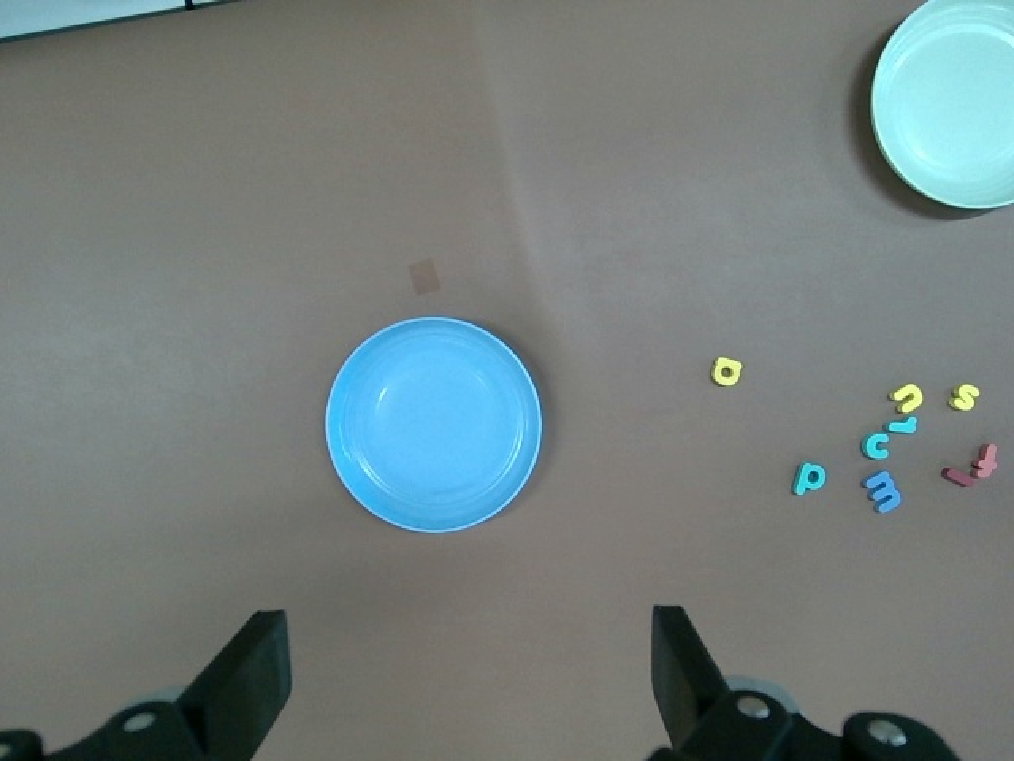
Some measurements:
1. Please work out how wide the blue plate @ (433, 424) is. (Unit: centimetres)
19.8
2. How far is the blue plate @ (433, 424) away from the pale green plate @ (948, 99), in centimetres?
56.7
